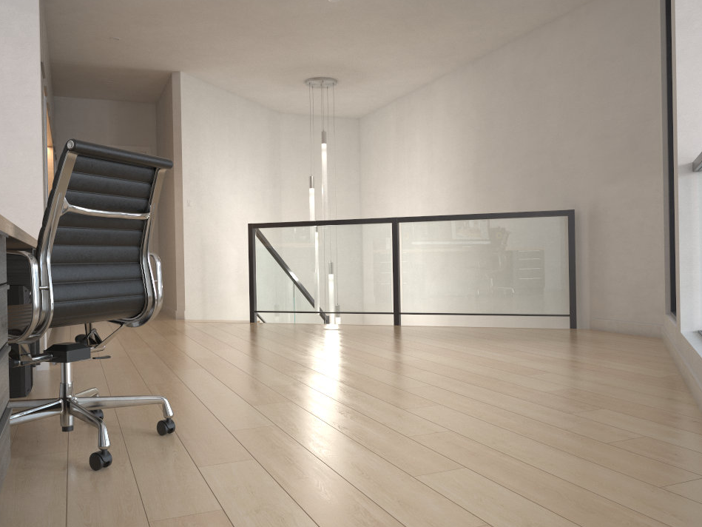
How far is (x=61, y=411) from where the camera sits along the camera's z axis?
2.22m

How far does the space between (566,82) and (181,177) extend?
160 inches

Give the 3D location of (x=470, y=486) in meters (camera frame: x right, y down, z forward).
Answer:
(0.32, 0.60, 1.77)

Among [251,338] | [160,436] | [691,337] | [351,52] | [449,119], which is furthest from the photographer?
[449,119]

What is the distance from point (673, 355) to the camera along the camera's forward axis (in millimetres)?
3757

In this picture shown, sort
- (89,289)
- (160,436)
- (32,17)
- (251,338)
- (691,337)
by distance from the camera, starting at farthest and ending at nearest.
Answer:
(251,338)
(32,17)
(691,337)
(160,436)
(89,289)

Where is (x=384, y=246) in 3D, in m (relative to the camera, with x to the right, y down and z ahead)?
(0.31, -0.16, 6.13)

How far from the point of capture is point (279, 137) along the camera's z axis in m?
9.26

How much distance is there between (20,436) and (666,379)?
9.44ft

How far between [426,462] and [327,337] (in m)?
3.26

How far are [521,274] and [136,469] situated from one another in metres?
4.27

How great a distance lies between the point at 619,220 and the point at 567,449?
3472 millimetres

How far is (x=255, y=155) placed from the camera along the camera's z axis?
862 centimetres

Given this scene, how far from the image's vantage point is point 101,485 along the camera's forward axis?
1855 mm

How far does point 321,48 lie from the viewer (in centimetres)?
646

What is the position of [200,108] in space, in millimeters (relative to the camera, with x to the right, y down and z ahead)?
(-1712, -1768, 7509)

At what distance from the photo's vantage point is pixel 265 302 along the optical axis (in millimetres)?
6610

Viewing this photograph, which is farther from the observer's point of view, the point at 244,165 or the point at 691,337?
the point at 244,165

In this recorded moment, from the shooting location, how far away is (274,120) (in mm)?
9109

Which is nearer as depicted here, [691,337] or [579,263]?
[691,337]

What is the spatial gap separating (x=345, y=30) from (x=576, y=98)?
214 cm

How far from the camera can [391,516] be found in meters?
1.59

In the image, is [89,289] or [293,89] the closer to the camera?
[89,289]
